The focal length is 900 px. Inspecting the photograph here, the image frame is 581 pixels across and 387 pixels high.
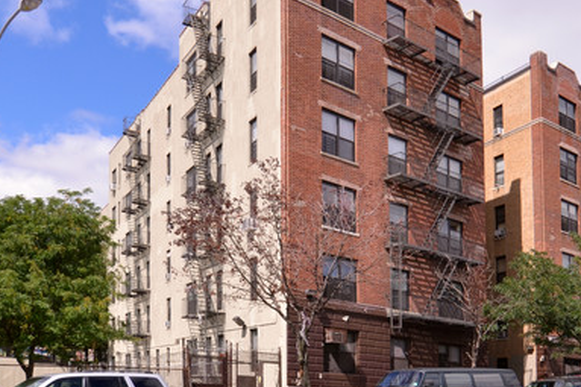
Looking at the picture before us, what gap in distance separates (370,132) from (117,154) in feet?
111

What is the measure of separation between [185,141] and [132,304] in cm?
1489

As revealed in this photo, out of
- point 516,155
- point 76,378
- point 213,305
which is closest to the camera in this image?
point 76,378

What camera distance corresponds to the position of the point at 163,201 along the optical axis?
5277 cm

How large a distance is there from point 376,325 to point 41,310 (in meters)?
13.3

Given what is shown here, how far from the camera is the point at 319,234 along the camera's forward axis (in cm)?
2875

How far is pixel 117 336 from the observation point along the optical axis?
128 feet

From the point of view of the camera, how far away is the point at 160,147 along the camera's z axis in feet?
179

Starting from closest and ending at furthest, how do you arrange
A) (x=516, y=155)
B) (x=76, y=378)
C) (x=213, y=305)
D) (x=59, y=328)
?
(x=76, y=378)
(x=59, y=328)
(x=213, y=305)
(x=516, y=155)

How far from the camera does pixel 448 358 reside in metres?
41.7

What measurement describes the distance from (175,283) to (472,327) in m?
16.4

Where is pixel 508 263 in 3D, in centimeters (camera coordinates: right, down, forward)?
(1210, 387, 4932)

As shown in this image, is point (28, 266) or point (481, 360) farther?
point (481, 360)

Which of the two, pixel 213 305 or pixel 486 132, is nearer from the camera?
pixel 213 305

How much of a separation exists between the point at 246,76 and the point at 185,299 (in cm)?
1159

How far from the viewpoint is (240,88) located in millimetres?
39780

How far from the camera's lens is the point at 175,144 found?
168 feet

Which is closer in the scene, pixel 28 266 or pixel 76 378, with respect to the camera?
pixel 76 378

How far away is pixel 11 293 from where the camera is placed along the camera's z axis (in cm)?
3284

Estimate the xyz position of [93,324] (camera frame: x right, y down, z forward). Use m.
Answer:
(-7.48, 4.95, 34.99)

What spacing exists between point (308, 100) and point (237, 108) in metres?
4.75

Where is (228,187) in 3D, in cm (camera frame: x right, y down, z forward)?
(-274, -28, 4007)

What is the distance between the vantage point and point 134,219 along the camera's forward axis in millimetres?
60733
